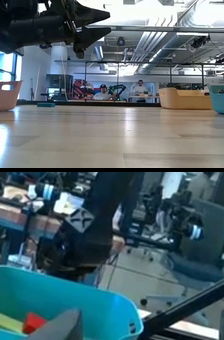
### Give me the range from the camera to the spot at <140, 285>. Answer in mm. Number only.
3598

### Which is further off, the spot at <159, 327> or the spot at <203, 274>?
spot at <203, 274>

### How far is the spot at <139, 283> from me, looking through this camera in mm? Number only.
3599

### Where along the depth axis is the spot at <3, 311>, counting from the camera in mm? Number only.
525

### Compute the norm of the vector from the spot at <159, 327> to the spot at <203, 274>. Answer in mm. Number only.
2892

